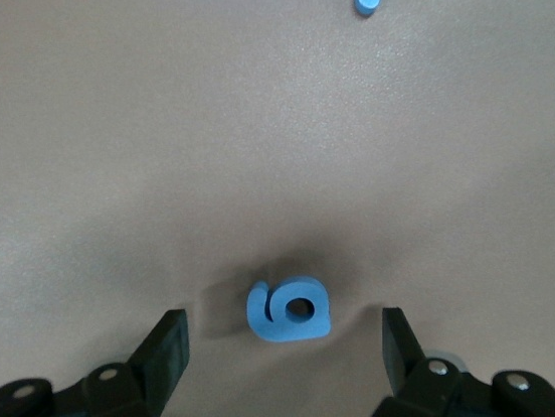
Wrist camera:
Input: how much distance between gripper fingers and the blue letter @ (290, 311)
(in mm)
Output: Approximately 7 mm
